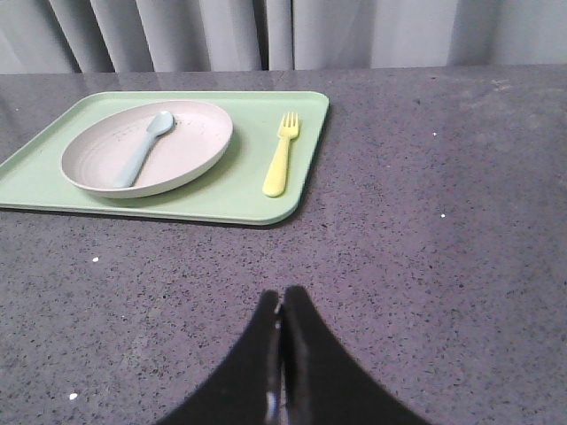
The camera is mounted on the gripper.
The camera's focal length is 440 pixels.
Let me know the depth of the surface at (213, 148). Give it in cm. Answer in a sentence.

Measured from the camera, the surface at (213, 148) is 51.5 centimeters away.

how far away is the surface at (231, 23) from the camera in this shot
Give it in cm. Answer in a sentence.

By my estimate, the surface at (231, 23) is 67.4 centimeters from the camera.

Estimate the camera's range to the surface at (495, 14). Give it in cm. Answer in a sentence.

From where the picture was taken, the surface at (495, 14) is about 60.3 centimeters away.

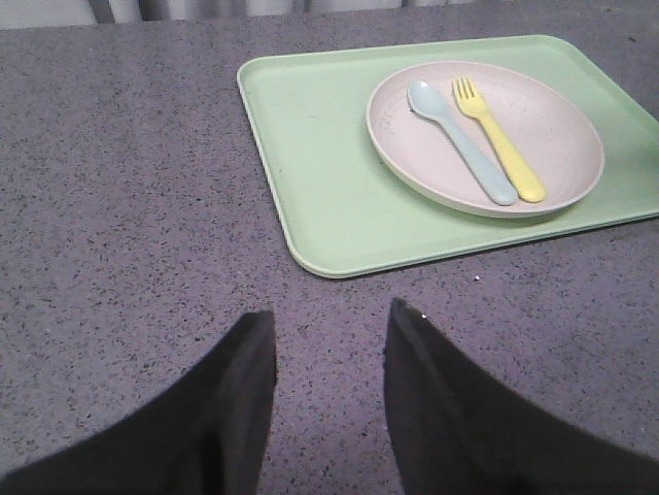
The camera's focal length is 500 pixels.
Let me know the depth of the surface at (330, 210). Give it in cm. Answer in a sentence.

Measured from the camera, the surface at (330, 210) is 38.9 centimeters away.

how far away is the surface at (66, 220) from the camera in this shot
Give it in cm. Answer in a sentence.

By my estimate, the surface at (66, 220) is 36.4 centimeters from the camera.

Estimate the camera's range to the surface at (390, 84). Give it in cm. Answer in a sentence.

From where the picture was taken, the surface at (390, 84) is about 47.0 centimeters away.

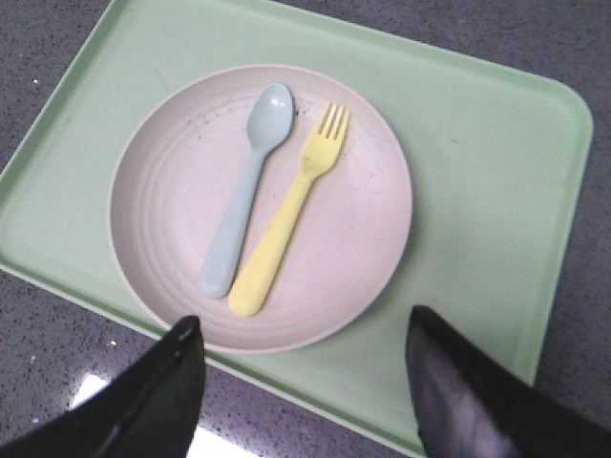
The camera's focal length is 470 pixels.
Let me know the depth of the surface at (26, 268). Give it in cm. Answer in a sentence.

Measured from the camera, the surface at (26, 268) is 32.5 centimeters away.

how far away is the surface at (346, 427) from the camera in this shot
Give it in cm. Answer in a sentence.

By my estimate, the surface at (346, 427) is 28.3 centimeters from the camera.

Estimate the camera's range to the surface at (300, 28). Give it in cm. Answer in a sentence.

From where the picture was taken, the surface at (300, 28) is about 37.2 centimeters away.

